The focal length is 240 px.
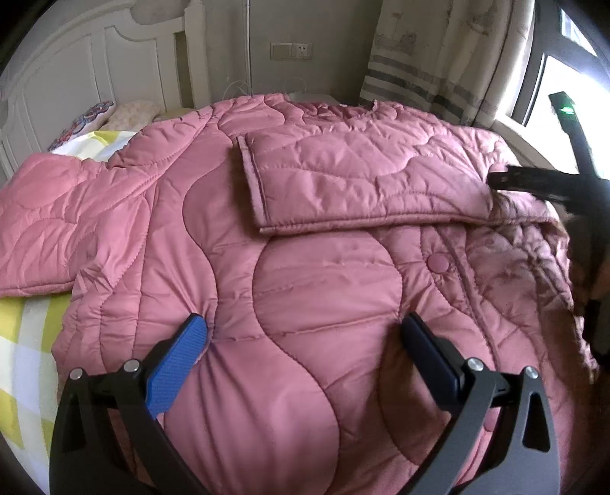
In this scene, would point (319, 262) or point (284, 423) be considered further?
point (319, 262)

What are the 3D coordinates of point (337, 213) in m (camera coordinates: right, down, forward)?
(0.017, -0.020, 0.123)

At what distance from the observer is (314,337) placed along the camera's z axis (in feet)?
0.310

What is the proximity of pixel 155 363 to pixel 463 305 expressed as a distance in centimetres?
14.2

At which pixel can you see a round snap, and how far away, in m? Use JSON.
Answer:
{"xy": [437, 263], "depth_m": 0.119}

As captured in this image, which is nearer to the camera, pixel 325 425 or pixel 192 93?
pixel 325 425

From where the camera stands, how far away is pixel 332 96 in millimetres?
918

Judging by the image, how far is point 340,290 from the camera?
0.356 ft

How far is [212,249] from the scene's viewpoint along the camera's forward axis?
12.0 cm

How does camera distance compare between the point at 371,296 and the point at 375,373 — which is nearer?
the point at 375,373

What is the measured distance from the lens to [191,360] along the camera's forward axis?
0.083 metres

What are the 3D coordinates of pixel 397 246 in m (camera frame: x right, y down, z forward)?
(0.052, -0.003, 0.127)

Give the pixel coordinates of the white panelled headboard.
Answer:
(94, 76)

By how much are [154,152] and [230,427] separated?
0.223 m

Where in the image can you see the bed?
[26,343]

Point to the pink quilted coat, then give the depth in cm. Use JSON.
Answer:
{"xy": [305, 288], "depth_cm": 10.9}

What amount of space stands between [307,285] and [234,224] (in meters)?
0.056

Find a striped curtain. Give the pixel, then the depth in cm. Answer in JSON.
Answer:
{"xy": [419, 64], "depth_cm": 51.5}

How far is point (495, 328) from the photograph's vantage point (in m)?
0.090

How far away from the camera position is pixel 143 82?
2.019 feet

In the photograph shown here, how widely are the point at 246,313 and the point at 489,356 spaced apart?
0.120 metres

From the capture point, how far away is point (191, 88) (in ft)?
2.363
